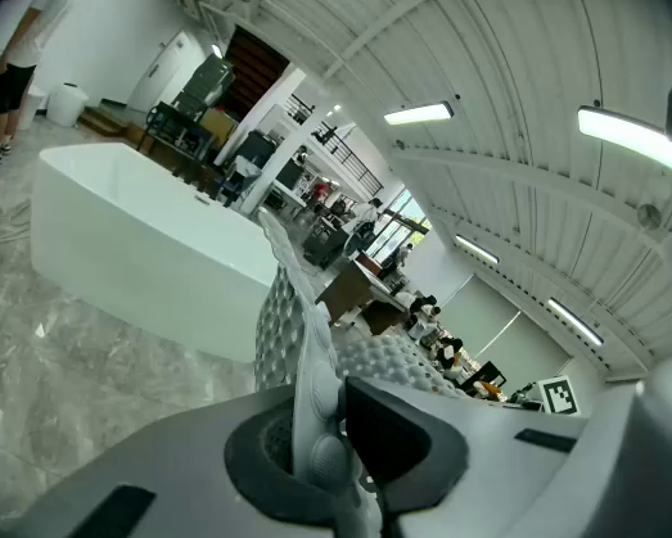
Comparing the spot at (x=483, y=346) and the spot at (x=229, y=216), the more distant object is the spot at (x=483, y=346).
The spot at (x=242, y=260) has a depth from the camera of 0.9 m.
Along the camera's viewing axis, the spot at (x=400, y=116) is 2.2 m out.
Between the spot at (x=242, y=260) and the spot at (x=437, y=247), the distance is 5.9 m.
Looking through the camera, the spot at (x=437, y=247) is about 5.5 m away.
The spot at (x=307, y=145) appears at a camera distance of 4.6 m.
